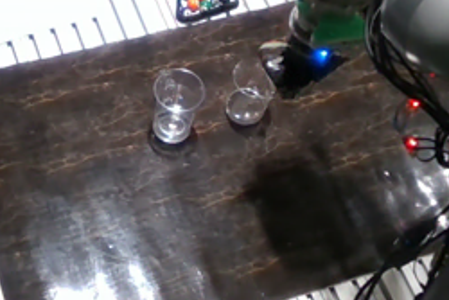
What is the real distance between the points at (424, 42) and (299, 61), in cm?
40.6
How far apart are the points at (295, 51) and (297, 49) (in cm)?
0.7
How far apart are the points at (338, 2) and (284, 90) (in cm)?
26.6
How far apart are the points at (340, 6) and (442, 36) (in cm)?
26.7
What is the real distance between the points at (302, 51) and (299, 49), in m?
0.006
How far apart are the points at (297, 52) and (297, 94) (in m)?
0.13
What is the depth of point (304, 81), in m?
1.30
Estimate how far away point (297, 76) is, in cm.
127.4
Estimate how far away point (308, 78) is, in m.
1.30
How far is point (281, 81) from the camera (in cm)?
128.5
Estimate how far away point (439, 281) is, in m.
0.93
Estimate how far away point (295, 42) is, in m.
1.20
